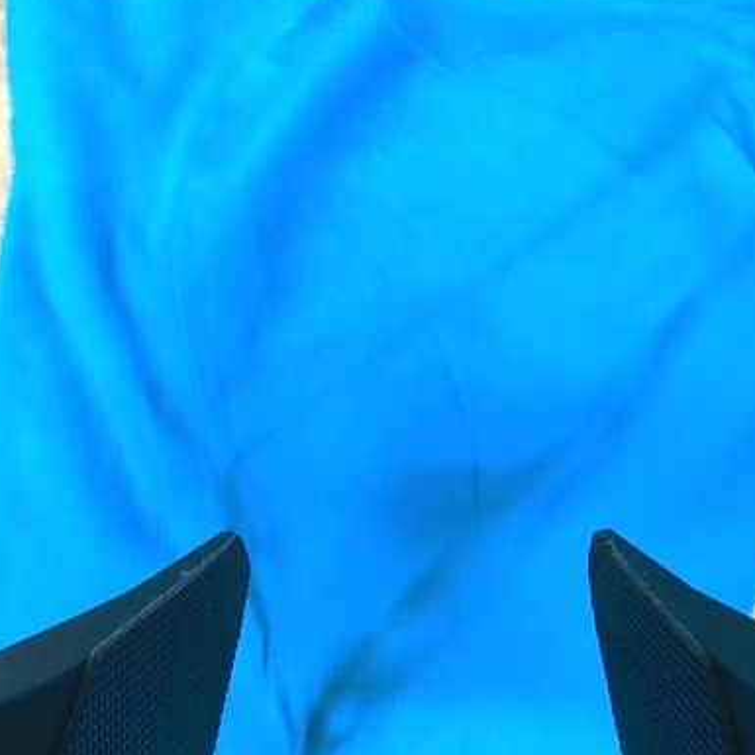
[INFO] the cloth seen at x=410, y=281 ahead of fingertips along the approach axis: 3.2 in
